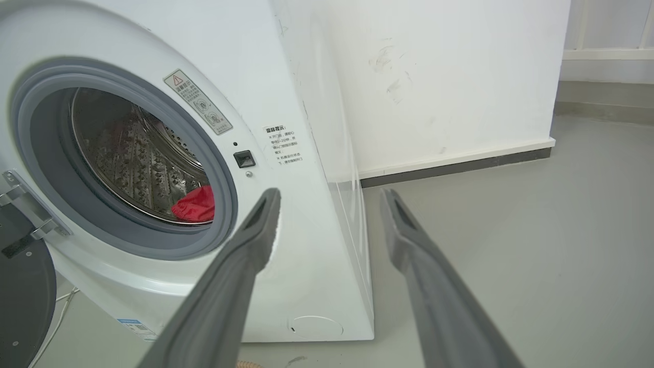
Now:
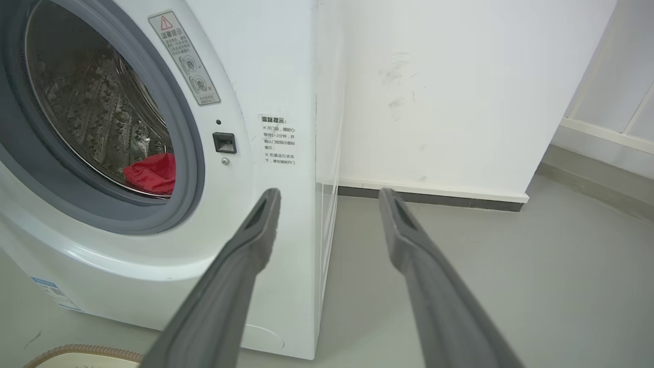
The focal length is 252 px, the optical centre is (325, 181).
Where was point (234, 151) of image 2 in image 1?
[253, 164]
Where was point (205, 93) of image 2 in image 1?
[219, 124]
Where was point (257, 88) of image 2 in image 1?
[256, 107]
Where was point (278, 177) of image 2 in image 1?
[292, 174]
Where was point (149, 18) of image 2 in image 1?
[164, 80]
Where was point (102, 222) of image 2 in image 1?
[165, 254]
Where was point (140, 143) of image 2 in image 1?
[178, 186]
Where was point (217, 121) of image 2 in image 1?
[234, 143]
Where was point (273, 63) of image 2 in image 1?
[262, 84]
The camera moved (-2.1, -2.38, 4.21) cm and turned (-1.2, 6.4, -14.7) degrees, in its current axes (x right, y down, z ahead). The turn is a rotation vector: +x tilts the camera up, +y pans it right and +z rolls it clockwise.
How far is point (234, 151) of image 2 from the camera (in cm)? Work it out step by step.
Same point in image 1: (253, 164)
Lens distortion: small
Corrected for the turn = (253, 164) rotated by (1.2, -6.4, 14.7) degrees = (229, 136)
Shift in y = 136 - 151 = -15 px
Pixels from centre = 136 - 181 = -45 px
Depth = (focal length * move down - pixels from centre * move ahead) / shift = (252 * (-2.38) - (-45) * 4.21) / (-15) = (-599.76 - (-189.45)) / (-15) = -410.31 / (-15) = 27.4 cm
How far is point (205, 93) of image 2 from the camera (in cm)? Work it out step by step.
Same point in image 1: (219, 124)
Lens distortion: small
Corrected for the turn = (219, 124) rotated by (1.2, -6.4, 14.7) degrees = (204, 85)
Shift in y = 85 - 93 = -8 px, too small to triangulate
Estimated depth: about 23.9 cm
